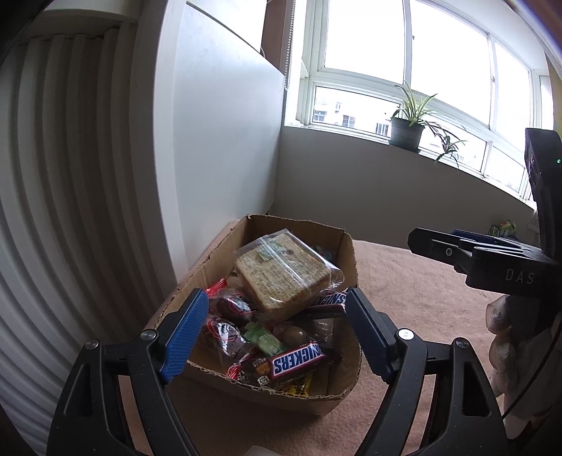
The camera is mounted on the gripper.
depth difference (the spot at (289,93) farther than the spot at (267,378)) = 58.1 cm
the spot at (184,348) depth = 7.5 cm
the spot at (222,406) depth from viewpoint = 14.4 cm
